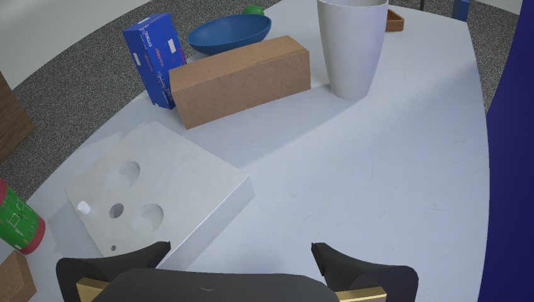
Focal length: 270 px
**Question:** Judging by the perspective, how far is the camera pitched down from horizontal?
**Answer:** About 45°.

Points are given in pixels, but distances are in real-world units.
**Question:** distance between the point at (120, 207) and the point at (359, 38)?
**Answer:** About 33.1 cm.

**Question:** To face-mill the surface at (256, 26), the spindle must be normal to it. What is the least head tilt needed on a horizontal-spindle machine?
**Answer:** About 42°.

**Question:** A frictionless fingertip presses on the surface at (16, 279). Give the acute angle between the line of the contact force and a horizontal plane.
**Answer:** About 90°.

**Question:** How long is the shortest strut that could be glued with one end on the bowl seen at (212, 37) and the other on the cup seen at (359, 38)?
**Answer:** About 14.6 cm.

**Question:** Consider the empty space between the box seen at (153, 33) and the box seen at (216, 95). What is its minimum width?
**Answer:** About 0.7 cm.

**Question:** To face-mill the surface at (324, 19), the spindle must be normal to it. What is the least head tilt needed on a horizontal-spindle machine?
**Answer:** About 3°.

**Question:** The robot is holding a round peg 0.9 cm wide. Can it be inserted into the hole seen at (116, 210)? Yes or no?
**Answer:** Yes.

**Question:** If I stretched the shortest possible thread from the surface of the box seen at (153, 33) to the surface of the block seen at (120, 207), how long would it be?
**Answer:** About 6.0 cm.

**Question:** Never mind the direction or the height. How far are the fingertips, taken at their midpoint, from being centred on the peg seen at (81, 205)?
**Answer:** About 20.7 cm.

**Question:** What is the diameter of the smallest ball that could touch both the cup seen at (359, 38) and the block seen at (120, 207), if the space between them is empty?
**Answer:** About 18.8 cm.

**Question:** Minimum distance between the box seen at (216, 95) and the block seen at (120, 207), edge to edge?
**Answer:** About 3.0 cm.

